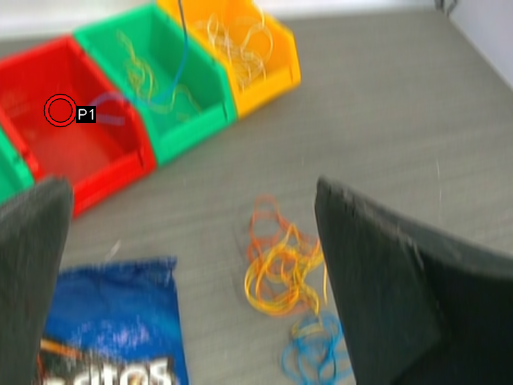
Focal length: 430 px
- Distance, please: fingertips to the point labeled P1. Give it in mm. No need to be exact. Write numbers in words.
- four hundred ten millimetres
